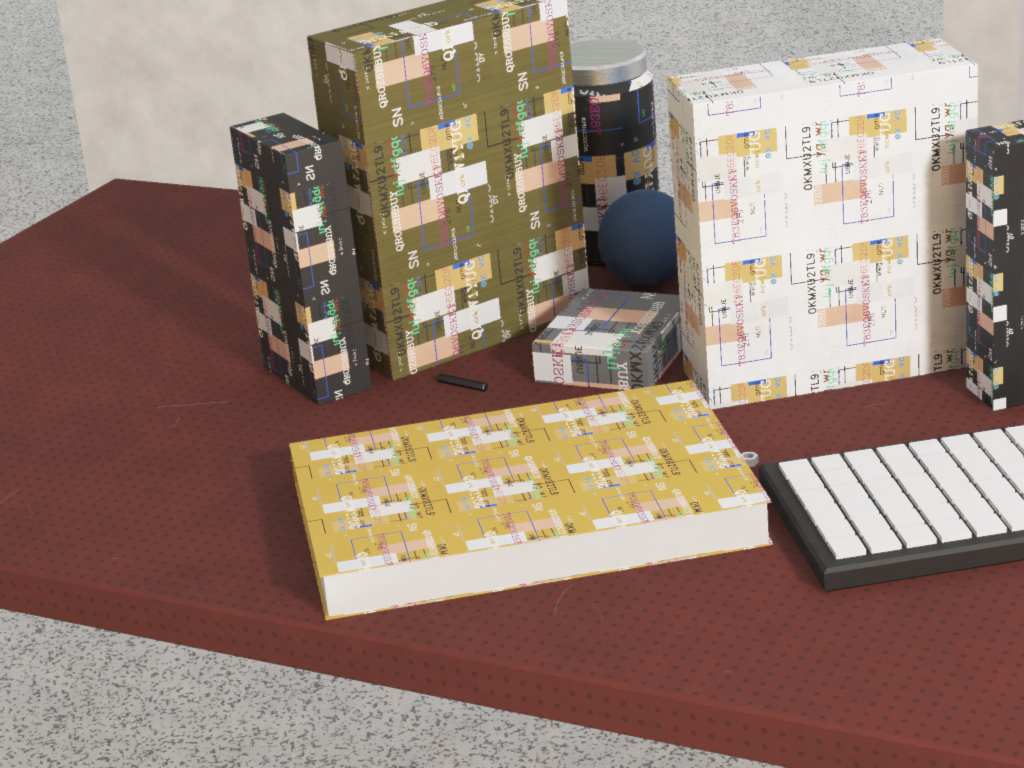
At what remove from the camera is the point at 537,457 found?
128.7 centimetres

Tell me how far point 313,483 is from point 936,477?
1.138 ft

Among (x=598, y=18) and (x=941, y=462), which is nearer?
(x=941, y=462)

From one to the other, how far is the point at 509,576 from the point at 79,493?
30.1 centimetres

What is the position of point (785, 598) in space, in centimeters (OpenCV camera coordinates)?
(14.1, 11.1, 117.3)

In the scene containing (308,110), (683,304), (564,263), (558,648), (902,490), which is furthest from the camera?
(308,110)

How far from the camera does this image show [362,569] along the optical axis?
3.891ft

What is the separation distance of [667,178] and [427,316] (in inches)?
92.83

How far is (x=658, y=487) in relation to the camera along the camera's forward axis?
1.241m

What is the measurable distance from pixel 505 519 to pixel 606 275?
414mm

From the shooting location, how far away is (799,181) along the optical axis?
133.7 cm

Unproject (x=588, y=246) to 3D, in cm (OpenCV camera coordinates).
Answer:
(5.4, -9.7, 160.8)

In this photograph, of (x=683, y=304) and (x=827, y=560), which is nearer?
(x=827, y=560)

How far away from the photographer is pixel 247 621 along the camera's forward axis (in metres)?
1.209

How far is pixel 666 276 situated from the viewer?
61.26 inches

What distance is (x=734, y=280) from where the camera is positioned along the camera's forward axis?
1355 mm

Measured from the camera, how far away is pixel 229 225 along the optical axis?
1.765 metres
